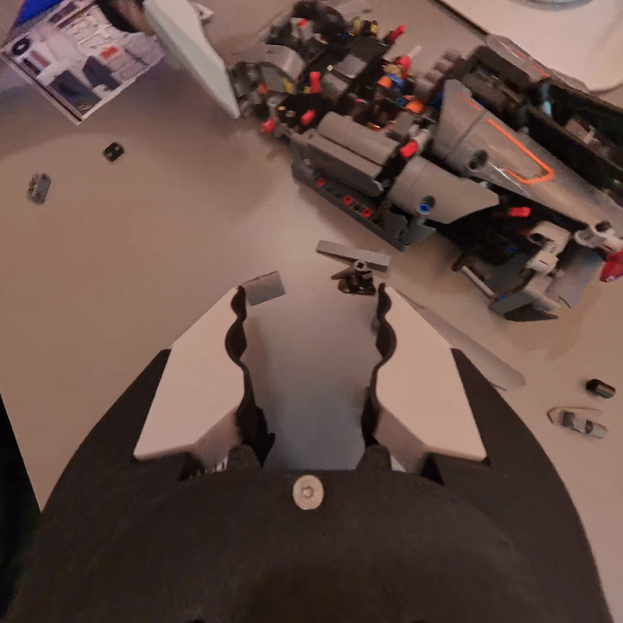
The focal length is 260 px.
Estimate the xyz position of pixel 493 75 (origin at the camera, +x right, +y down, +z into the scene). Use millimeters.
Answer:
(85, -110, 122)

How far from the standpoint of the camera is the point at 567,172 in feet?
0.38

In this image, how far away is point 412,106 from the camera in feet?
0.45

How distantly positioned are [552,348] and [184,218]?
9.85 inches

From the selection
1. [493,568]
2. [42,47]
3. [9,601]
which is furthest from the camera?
[42,47]

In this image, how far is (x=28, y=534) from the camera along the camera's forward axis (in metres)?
0.15

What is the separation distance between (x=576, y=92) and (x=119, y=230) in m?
0.27

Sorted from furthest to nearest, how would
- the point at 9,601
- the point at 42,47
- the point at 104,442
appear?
the point at 42,47 → the point at 9,601 → the point at 104,442

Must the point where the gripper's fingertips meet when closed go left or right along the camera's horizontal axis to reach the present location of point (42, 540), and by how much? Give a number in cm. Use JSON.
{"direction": "left", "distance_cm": 4.8}

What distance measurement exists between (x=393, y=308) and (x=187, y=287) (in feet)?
0.45

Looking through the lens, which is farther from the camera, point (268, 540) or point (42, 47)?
point (42, 47)

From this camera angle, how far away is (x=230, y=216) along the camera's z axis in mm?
189

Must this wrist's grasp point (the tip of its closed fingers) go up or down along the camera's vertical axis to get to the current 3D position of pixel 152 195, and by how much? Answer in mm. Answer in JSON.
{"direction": "up", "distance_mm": 74}

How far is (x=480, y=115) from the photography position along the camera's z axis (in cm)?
11.9

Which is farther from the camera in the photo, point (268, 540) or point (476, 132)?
point (476, 132)

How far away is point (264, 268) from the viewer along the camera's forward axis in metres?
0.18

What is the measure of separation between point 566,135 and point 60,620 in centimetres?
19.8

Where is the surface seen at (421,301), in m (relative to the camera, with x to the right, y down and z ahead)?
(0.068, -0.006, 0.162)

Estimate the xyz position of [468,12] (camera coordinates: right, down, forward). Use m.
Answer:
(0.129, -0.245, 0.214)

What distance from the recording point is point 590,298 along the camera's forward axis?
153 mm

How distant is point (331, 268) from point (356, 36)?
0.482 ft

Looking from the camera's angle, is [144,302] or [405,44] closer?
[144,302]

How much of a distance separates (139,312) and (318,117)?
0.17 metres

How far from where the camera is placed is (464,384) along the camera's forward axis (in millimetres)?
77

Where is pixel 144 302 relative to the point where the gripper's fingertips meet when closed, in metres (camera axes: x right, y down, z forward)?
(-0.114, 0.009, 0.025)

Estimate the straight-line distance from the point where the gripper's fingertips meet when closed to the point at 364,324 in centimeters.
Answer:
4.0

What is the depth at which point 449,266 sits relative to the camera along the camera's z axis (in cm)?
16.6
